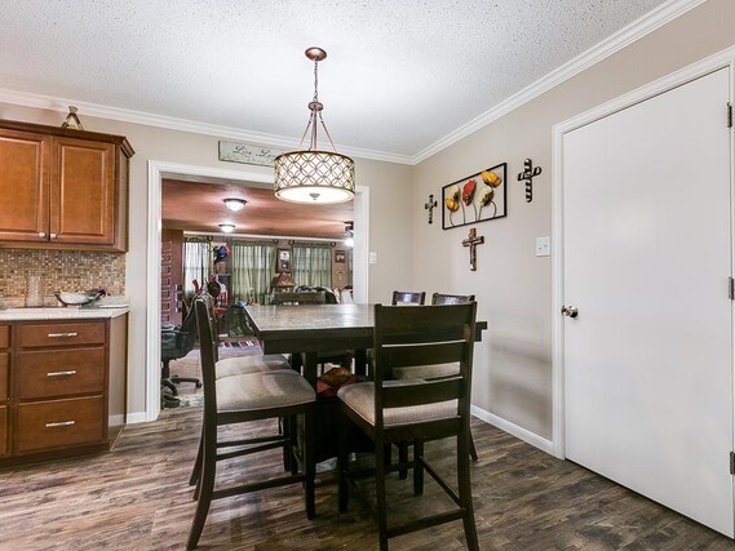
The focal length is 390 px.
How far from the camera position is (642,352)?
6.28 ft

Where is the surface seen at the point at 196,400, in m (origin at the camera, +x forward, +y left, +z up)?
(3.52, 1.52, -1.12)

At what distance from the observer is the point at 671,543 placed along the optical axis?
1.59m

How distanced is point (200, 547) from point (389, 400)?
0.99 meters

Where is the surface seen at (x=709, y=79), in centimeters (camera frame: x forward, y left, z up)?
(166, -148, 85)

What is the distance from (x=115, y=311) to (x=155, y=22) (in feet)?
5.63

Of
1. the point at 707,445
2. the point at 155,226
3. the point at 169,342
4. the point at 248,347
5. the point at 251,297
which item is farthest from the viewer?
the point at 251,297

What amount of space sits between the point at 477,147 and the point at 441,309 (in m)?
2.16

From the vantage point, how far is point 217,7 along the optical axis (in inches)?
72.9

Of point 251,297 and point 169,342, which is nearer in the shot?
point 169,342

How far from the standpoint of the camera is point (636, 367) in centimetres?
195

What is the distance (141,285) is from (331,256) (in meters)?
7.34

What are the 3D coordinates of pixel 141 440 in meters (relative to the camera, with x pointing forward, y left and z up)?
(2.66, 1.52, -1.11)

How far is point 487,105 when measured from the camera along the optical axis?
2863mm

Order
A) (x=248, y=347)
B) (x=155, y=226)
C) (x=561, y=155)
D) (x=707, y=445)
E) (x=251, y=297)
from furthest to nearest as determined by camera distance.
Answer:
(x=251, y=297) → (x=248, y=347) → (x=155, y=226) → (x=561, y=155) → (x=707, y=445)

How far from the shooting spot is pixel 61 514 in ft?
5.97

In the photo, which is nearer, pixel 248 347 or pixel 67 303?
pixel 67 303

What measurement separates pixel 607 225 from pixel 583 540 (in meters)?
1.50

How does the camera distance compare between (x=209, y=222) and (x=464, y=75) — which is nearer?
(x=464, y=75)

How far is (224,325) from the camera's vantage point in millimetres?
8073

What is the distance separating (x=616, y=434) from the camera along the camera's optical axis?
6.68ft

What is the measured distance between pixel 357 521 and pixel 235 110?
281cm

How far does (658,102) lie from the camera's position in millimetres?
1858
